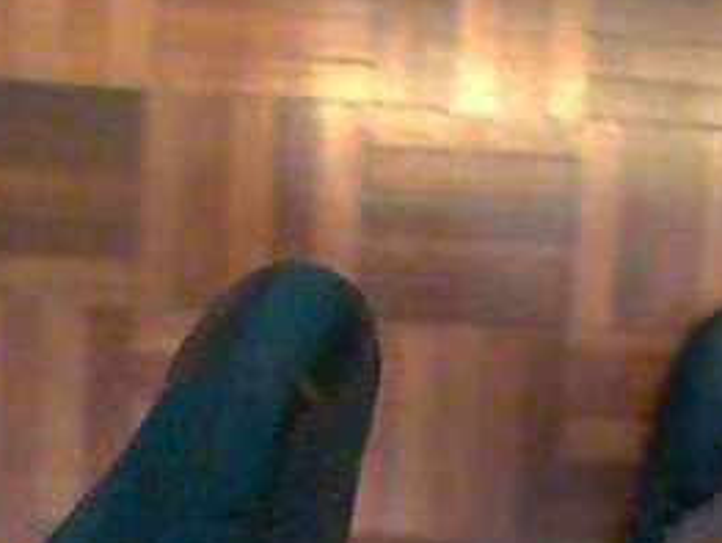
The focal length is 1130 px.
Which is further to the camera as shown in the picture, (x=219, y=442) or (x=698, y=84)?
(x=698, y=84)

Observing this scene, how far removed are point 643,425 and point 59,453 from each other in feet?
1.068

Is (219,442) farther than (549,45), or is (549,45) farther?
(549,45)

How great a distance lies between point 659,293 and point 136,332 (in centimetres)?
29.2

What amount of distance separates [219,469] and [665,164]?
0.580m

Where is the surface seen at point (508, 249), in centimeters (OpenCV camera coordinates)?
(8.3, -1.2, 62.7)

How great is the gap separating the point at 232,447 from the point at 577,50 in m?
0.573

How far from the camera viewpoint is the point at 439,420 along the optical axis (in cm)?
63.4

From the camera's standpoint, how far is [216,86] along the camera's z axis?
2.089 feet

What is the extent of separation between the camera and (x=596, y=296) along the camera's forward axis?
0.626m

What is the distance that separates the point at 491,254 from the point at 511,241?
0.044 ft

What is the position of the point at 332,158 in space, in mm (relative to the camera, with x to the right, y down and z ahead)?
(-15, -63, 634)

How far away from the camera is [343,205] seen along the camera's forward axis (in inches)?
24.96

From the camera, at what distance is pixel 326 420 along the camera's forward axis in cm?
8.4

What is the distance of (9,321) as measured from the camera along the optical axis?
64.6cm

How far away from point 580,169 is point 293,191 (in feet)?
0.523

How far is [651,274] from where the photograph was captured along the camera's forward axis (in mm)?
621

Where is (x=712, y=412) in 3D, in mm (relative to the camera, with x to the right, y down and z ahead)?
(198, 80, 614)

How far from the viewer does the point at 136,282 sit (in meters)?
0.645

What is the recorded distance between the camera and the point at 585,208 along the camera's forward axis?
622mm
